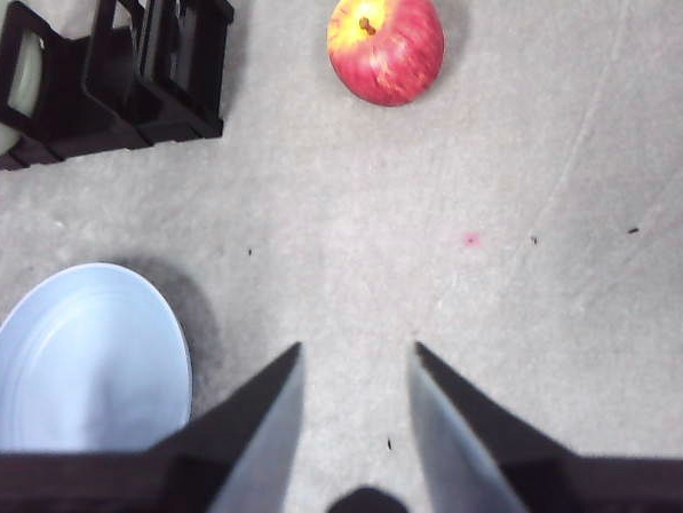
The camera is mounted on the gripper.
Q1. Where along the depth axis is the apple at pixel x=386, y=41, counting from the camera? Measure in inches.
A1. 12.2

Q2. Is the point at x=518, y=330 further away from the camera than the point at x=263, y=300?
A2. nope

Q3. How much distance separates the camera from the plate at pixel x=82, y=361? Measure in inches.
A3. 16.6

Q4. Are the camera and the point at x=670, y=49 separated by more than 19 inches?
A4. nope

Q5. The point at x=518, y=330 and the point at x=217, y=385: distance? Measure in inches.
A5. 8.2

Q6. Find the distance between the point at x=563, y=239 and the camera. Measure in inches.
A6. 12.0

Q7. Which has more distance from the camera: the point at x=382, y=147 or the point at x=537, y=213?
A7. point at x=382, y=147

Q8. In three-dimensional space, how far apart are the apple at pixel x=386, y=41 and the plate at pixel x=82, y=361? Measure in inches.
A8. 13.2

